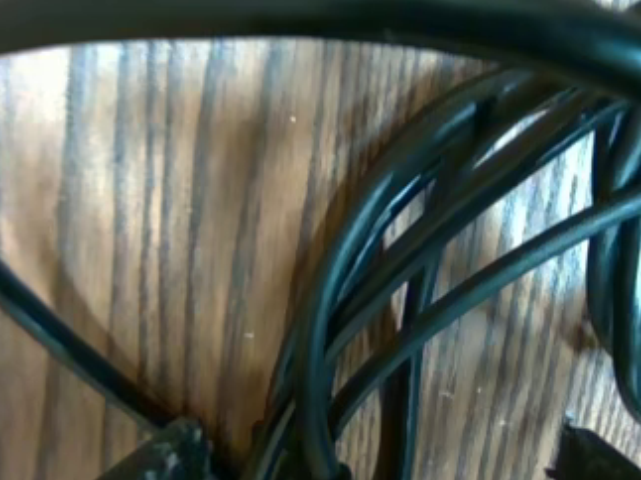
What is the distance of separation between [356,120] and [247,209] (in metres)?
0.025

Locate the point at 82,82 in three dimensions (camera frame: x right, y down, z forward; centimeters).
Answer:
(-3.9, -2.6, 11.2)

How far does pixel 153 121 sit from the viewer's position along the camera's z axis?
11.4cm

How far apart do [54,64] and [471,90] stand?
68 mm

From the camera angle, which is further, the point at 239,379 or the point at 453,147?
the point at 239,379

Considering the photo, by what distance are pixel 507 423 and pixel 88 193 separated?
0.093 m

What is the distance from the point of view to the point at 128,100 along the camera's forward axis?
4.43 inches

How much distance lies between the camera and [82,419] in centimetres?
12.7

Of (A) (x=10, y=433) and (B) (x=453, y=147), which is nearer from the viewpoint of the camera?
(B) (x=453, y=147)

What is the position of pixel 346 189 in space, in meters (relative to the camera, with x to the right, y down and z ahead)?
(0.005, -0.009, 0.118)

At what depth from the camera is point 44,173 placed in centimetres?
11.5

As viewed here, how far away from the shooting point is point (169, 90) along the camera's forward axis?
11.2 cm

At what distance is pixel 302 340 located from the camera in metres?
0.105

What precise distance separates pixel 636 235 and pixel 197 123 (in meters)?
0.075

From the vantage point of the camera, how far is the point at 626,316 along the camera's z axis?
0.106 metres

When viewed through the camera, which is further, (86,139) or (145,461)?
(86,139)

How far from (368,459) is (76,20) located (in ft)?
0.353

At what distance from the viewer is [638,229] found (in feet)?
0.320

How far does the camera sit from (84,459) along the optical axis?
0.424 ft

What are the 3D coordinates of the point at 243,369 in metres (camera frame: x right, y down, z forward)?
(-0.014, 0.025, 0.126)

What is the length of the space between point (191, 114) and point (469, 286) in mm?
56
